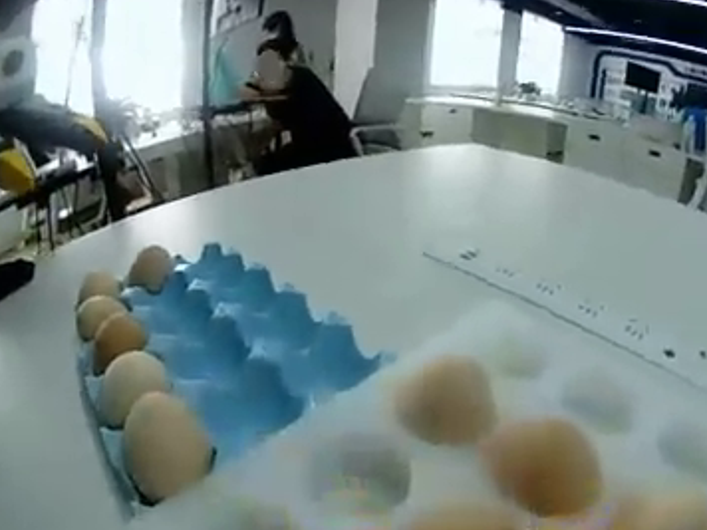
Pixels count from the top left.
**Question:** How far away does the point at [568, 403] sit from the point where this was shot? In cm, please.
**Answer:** about 16.0 cm

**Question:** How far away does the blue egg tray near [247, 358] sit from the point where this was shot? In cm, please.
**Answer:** about 21.5 cm

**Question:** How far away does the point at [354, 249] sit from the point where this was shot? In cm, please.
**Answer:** about 40.8 cm

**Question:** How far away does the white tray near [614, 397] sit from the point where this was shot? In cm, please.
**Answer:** about 15.9 cm

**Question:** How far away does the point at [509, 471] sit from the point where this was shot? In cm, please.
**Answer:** about 12.7 cm

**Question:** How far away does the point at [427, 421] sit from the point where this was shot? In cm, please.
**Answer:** about 15.3 cm

